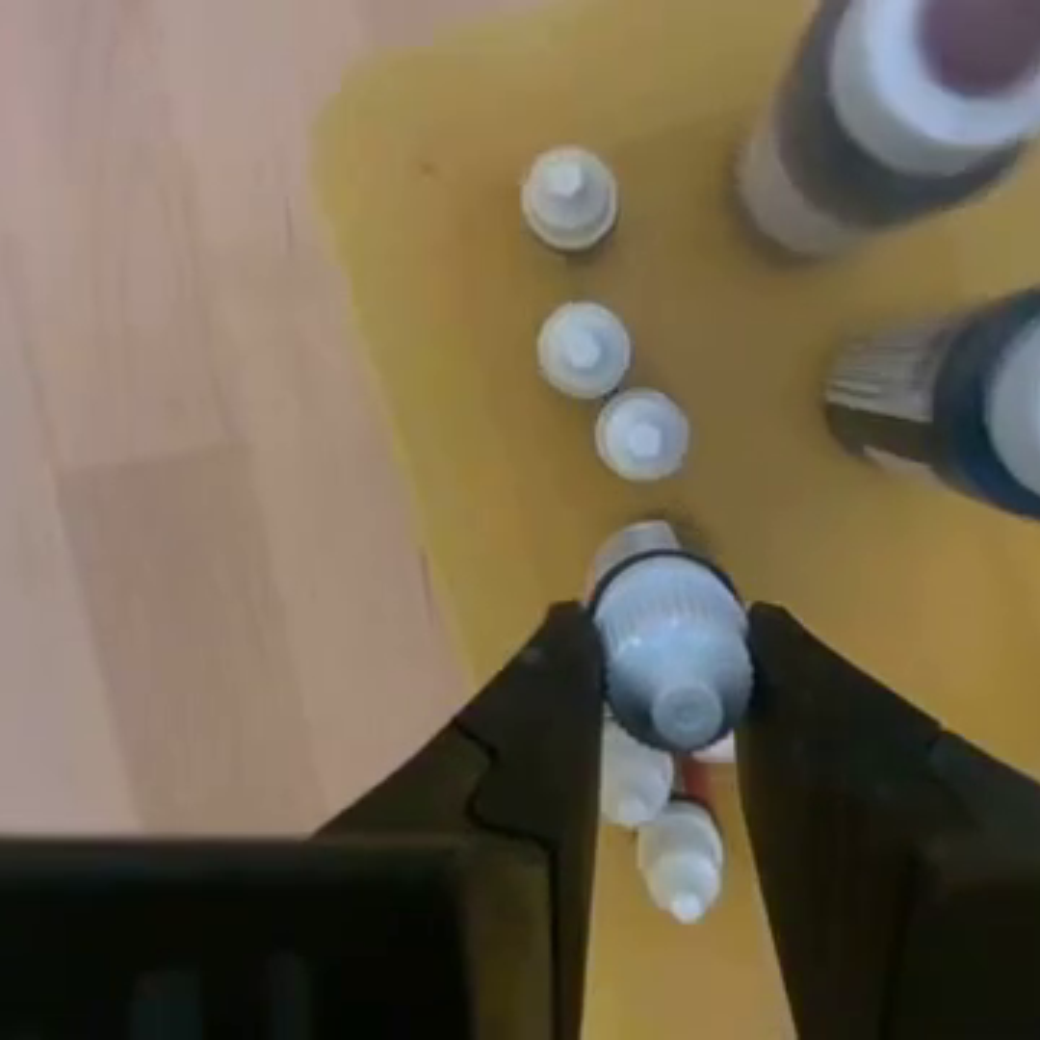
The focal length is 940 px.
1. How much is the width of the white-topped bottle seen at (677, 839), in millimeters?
My estimate is 17 mm.
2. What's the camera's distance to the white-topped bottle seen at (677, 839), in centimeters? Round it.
About 19 cm from the camera.
